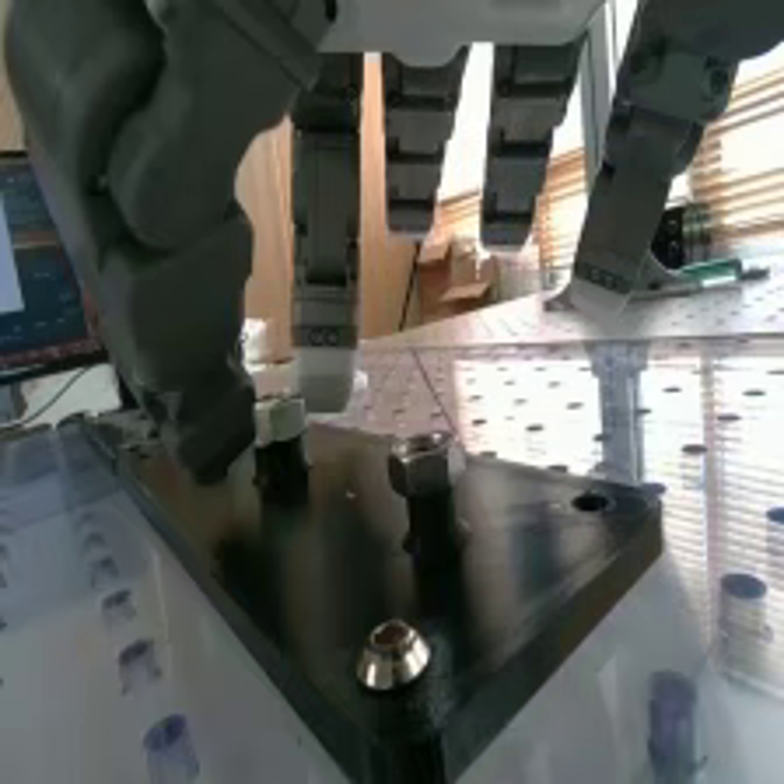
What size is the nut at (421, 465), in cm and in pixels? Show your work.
Actual span ≈ 1.4 cm
Endpoints: (389, 472), (464, 456)
Span in pixels = √((464 − 389)² + (472 − 456)²) = 77 px
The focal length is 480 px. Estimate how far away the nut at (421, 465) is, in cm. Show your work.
Depth = focal length × actual span / span in pixels = 480 × 1.4 / 77 = 8.7 cm
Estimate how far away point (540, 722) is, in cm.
6.1
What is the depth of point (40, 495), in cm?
21.1
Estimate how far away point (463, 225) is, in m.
3.54
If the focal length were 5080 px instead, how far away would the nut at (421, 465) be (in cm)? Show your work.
Depth = focal length × actual span / span in pixels = 5080 × 1.4 / 77 = 92.4 cm
